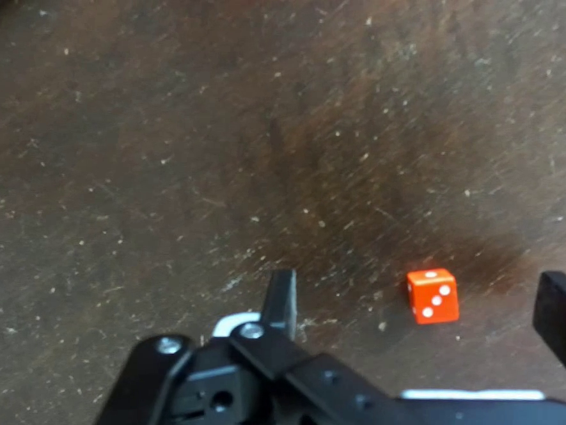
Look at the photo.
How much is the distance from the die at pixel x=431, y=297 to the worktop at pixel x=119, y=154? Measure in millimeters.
125 mm
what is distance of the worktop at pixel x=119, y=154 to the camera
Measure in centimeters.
17.3 cm
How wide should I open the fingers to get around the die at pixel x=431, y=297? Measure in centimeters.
1.7 cm
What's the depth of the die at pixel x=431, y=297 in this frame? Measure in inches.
6.5 in
